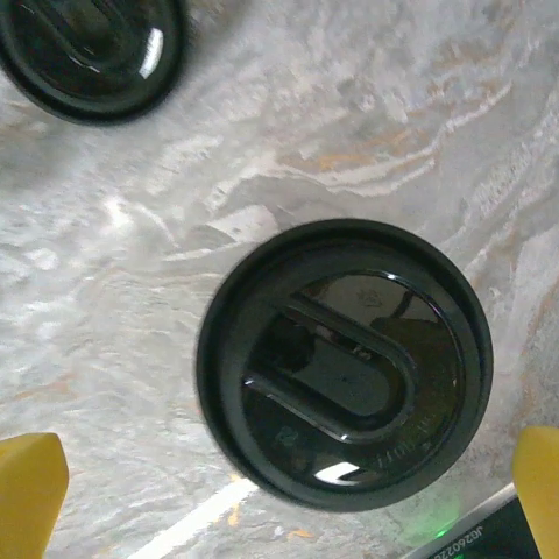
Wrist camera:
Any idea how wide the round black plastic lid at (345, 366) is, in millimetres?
86 millimetres
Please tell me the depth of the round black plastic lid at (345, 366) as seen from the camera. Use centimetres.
12.2 centimetres
